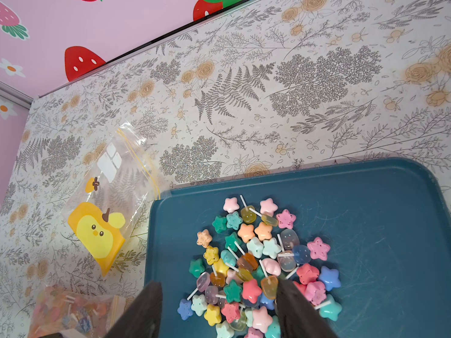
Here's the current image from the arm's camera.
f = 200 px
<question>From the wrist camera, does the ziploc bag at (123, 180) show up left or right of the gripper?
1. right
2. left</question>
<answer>2.</answer>
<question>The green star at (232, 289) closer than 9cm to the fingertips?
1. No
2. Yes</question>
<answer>1.</answer>
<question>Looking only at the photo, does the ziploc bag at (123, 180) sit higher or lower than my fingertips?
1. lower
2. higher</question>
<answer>2.</answer>
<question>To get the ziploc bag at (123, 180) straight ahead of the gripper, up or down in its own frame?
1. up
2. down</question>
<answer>2.</answer>
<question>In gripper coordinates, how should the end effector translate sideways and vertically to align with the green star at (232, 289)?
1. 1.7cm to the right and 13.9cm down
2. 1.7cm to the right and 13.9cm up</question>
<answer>1.</answer>
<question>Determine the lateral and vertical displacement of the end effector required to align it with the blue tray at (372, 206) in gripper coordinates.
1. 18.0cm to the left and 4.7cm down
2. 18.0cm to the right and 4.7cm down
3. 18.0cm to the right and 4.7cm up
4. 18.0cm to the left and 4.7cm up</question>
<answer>2.</answer>
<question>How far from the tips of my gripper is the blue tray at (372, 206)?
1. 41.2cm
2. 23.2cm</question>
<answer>2.</answer>
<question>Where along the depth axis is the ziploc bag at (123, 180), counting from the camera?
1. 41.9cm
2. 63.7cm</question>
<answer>1.</answer>
